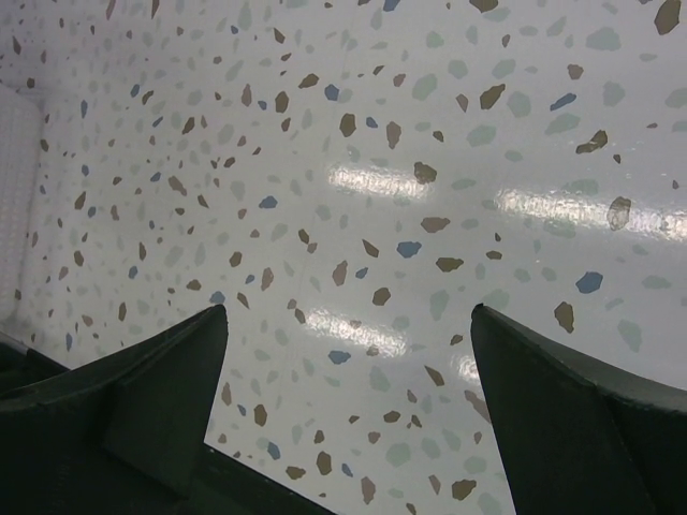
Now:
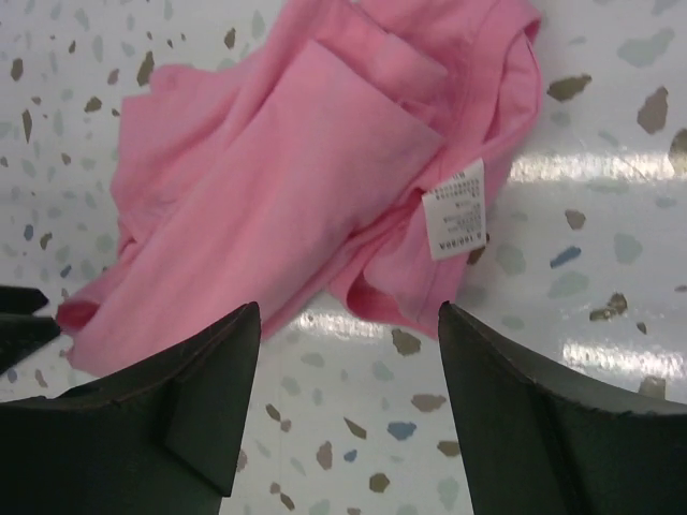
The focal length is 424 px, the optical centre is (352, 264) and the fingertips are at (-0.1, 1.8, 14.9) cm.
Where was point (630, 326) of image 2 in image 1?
[608, 158]
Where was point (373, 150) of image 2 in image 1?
out of view
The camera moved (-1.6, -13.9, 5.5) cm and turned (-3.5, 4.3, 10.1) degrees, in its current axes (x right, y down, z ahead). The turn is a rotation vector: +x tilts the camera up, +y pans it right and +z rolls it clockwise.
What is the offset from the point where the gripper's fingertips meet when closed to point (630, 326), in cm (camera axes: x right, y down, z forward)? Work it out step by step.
In image 1: (608, 158)
Lens distortion: small
Corrected for the turn = (608, 158) rotated by (3.5, -4.3, -10.1) degrees = (547, 95)
Disparity in y = 95 − 326 = -231 px
Pixels from centre = 95 − 264 = -169 px
Depth = (focal length × move down − pixels from centre × move ahead) / disparity = (424 × (-13.9) − (-169) × 5.5) / (-231) = (-5893.6 − (-929.5)) / (-231) = -4964.1 / (-231) = 21.5 cm
Right of the camera ≈ 14.3 cm
Down from the camera ≈ 3.2 cm
From the fingertips = (right, down, depth) − fingertips = (14.3, 3.2, 21.5) − (-0.1, 1.8, 14.9) = (14.4, 1.4, 6.6) cm
Between the fingers? no
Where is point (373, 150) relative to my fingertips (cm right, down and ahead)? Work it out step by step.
In image 1: out of view, so can't triangulate
Estimated depth ≈ 18.8 cm
Right of the camera = (x − centre x) × depth / focal length = (373 − 352) × 18.8 / 424 = 0.9 cm
Down from the camera = (y − centre y) × depth / focal length = (150 − 264) × 18.8 / 424 = -5.1 cm
From the fingertips = (right, down, depth) − fingertips = (0.9, -5.1, 18.8) − (-0.1, 1.8, 14.9) = (1.0, -6.9, 3.9) cm
Between the fingers? no
